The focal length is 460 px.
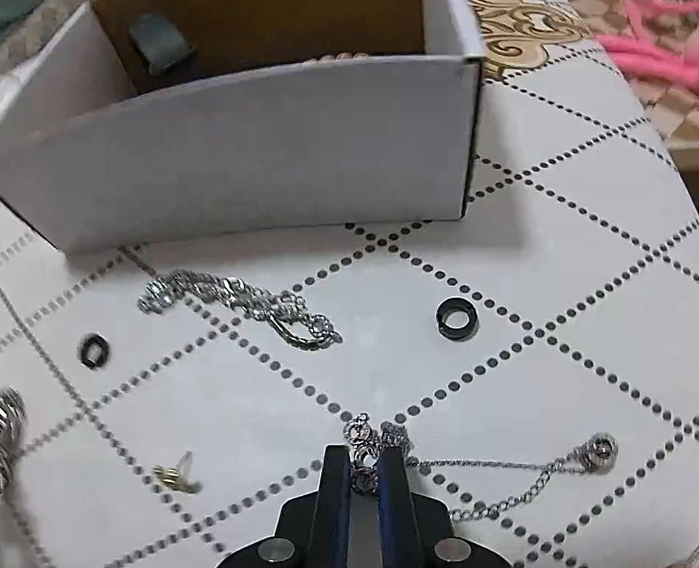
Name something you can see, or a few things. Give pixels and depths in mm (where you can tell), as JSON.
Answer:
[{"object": "round white table", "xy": [588, 253], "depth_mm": 150}, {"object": "small gold earring", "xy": [176, 477], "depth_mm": 130}, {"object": "twisted silver bracelet", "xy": [245, 307]}, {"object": "open white box", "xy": [261, 165], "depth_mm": 141}, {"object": "thin silver necklace", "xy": [521, 498]}]

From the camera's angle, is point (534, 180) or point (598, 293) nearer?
point (598, 293)

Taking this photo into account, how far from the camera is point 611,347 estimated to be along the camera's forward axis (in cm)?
13.2

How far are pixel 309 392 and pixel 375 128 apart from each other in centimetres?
8.1

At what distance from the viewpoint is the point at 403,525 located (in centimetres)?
7.7

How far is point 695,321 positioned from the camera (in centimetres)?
13.1

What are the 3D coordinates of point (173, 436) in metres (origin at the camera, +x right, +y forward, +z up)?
(-0.058, 0.137, -0.049)

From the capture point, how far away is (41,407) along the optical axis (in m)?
0.148

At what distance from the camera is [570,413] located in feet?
0.406

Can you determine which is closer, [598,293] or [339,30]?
[598,293]

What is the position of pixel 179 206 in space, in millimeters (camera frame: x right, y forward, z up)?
(-62, 157, 29)

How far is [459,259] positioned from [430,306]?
2.1 cm

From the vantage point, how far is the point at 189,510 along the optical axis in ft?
0.407

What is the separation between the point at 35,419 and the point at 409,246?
161 millimetres

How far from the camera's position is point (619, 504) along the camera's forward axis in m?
0.107

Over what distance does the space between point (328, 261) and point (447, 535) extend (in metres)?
0.105

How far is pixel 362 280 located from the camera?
0.511 feet

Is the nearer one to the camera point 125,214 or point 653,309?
point 653,309
